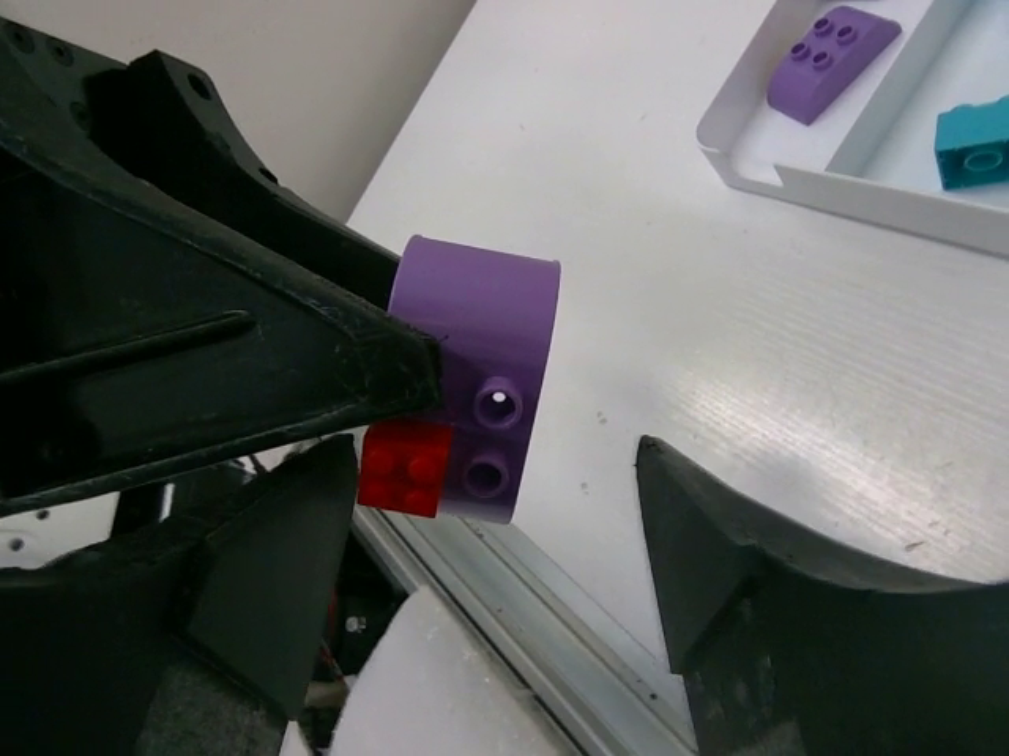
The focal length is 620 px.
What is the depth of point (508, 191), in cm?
48.4
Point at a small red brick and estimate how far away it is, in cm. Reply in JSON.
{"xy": [409, 473], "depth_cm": 11.3}
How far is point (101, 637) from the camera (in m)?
0.061
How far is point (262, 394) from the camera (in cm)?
10.9
